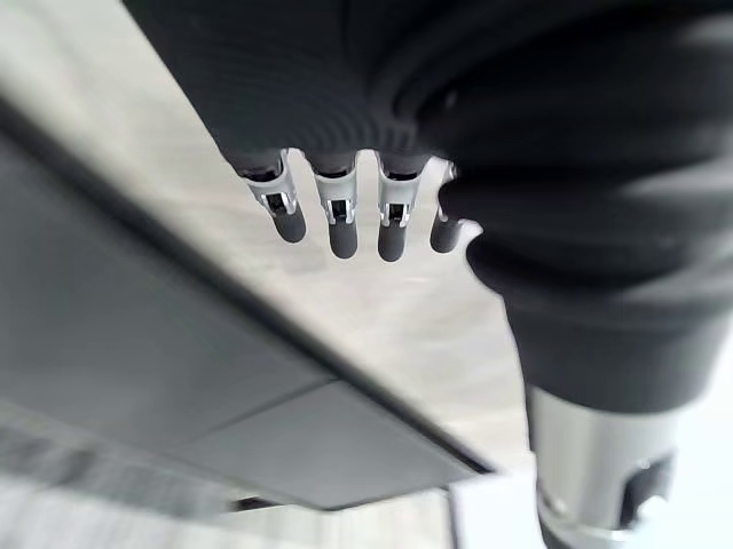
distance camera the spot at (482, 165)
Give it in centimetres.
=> 6.3 centimetres
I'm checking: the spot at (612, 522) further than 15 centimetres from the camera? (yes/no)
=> no
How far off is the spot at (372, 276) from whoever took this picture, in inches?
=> 13.7 inches
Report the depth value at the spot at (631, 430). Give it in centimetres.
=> 8.5 centimetres
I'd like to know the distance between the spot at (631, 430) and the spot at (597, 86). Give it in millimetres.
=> 78 millimetres
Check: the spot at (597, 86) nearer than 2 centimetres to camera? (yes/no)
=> no
